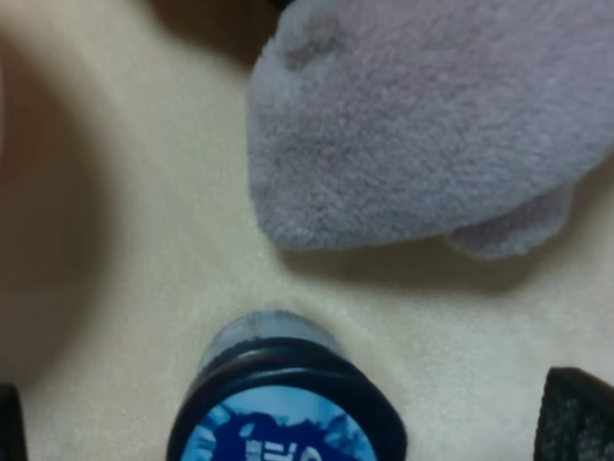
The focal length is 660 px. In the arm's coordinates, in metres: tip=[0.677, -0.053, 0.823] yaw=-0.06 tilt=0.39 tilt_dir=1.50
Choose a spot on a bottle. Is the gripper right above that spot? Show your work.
Bottle: at (284, 432)
Spot straight below the gripper: (282, 418)
Gap right in the image ≈ 0.000 m
Gap up in the image ≈ -0.003 m
Image right, in the arm's axes = (cos(yaw), sin(yaw)) = (cos(-0.06), sin(-0.06)) = (0.998, -0.060)
Image up, in the arm's axes = (-sin(yaw), cos(yaw)) = (0.060, 0.998)
Move = gap right × image right + gap up × image up = 0.000 × (0.998, -0.060) + (-0.003) × (0.060, 0.998) = (0.000, -0.003) m
Goal = tip + move = (0.677, -0.053) + (0.000, -0.003) = (0.677, -0.056) m
Distance to move = √(0.000² + (-0.003)²) = 0.003 m
Lined up (within 0.02 m)? 0.003 < 0.02, so yes
